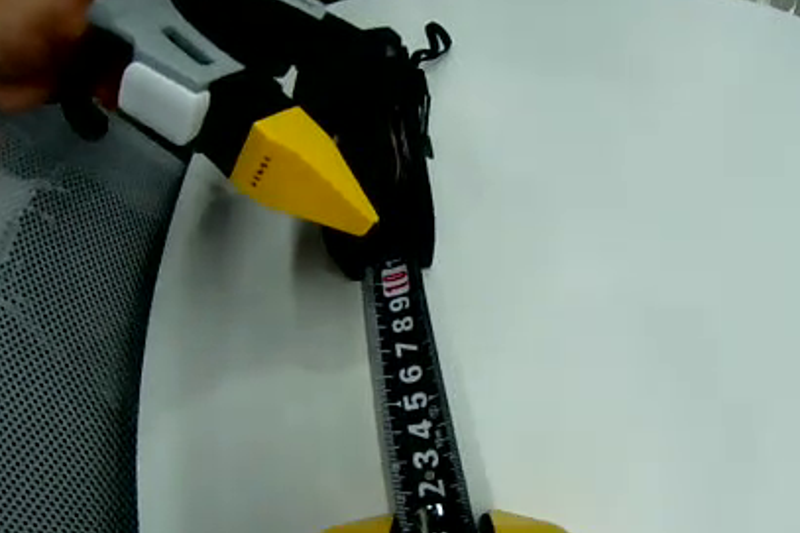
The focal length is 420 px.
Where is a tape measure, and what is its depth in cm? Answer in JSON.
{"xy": [419, 433], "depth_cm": 12.3}
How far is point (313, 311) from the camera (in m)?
0.170
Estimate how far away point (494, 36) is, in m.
0.281
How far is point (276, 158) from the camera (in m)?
0.109
